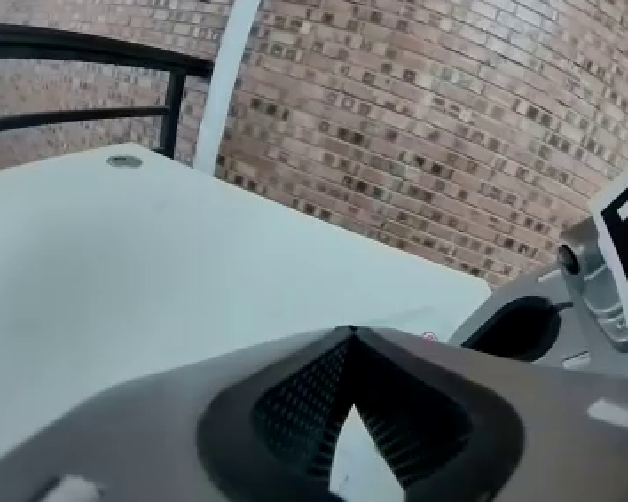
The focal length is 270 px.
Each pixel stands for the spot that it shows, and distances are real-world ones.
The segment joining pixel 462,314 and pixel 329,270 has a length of 20.7 cm.
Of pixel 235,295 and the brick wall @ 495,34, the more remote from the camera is the brick wall @ 495,34.
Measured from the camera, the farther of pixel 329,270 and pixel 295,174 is pixel 295,174.
